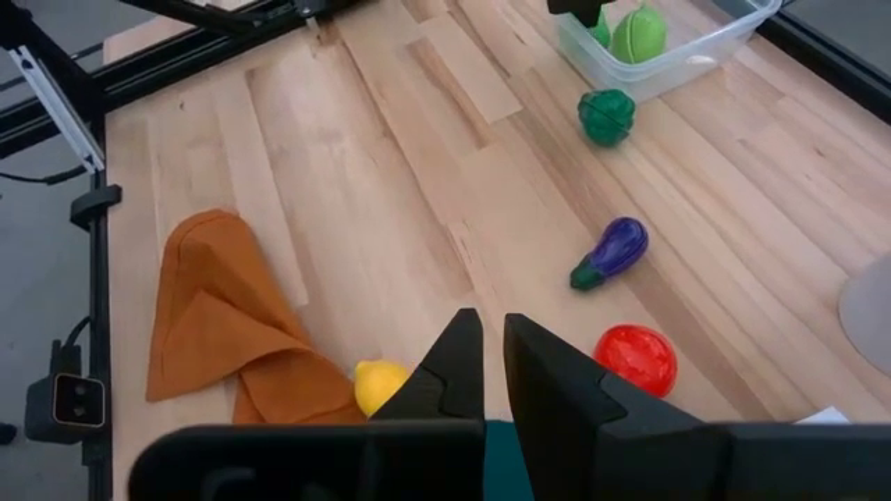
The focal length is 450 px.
[request] Would light from a torch held at the yellow lemon seen at 382,376 have to travel right or left across the picture to reach the red tomato seen at 632,352? Answer in JSON.
[reply] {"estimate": "right"}
[request] If you numbered the red tomato seen at 632,352 and the yellow lemon seen at 382,376 from left to right, which would get number 1: the yellow lemon seen at 382,376 or the red tomato seen at 632,352? Answer in JSON.
[reply] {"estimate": "the yellow lemon"}
